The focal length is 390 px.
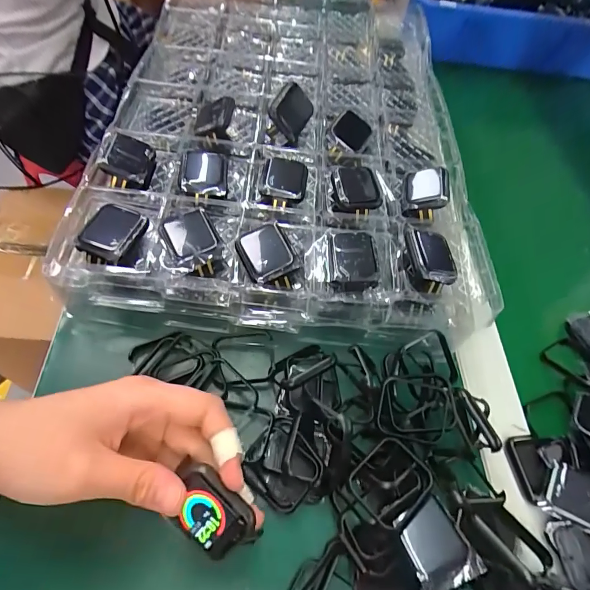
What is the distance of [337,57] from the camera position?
0.456m

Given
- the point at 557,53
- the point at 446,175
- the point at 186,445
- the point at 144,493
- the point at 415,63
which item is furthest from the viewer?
the point at 557,53

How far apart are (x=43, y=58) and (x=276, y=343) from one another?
0.652m

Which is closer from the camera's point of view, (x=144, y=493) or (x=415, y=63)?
(x=144, y=493)

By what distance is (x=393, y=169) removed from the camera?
0.341 metres

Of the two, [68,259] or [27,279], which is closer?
[68,259]

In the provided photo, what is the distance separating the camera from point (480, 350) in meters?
0.276

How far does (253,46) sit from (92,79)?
1.192 ft

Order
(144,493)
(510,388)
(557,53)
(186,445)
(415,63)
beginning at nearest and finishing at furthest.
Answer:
(144,493), (186,445), (510,388), (415,63), (557,53)

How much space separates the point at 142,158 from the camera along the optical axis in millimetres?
308

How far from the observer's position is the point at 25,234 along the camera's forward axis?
697 millimetres

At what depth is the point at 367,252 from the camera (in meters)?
0.276

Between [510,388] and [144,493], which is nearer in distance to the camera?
[144,493]

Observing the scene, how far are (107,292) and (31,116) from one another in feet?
2.006

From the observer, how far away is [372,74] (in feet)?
1.351

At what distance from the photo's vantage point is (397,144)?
0.367 meters

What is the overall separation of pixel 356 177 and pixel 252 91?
169mm

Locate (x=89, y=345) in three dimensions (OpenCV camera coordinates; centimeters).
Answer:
(-15.6, 3.8, 29.9)

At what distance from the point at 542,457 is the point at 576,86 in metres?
0.583

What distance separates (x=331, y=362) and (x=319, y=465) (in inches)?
2.48

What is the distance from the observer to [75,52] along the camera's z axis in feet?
2.172

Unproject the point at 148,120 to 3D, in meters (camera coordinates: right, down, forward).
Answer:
(-0.135, -0.161, 0.363)

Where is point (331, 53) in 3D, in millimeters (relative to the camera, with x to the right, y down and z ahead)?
(43, -285, 464)
